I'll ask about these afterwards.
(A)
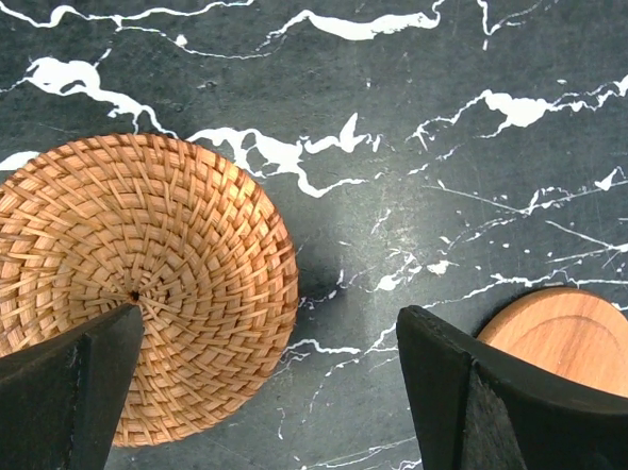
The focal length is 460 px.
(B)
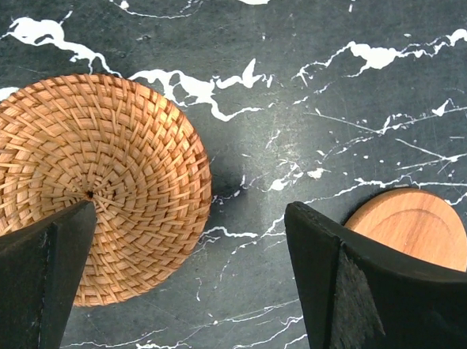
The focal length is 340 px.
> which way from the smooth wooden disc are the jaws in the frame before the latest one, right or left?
left
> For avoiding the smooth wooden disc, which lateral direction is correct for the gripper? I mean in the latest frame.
left
